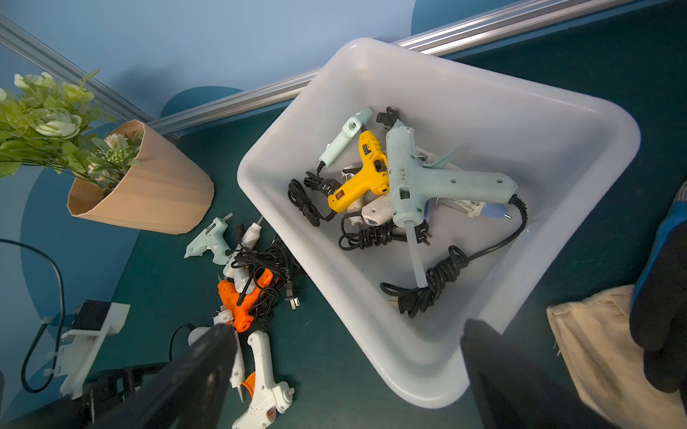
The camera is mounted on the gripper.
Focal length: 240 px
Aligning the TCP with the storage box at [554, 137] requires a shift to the right.
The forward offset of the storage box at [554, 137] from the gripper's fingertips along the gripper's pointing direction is 8.0 in.
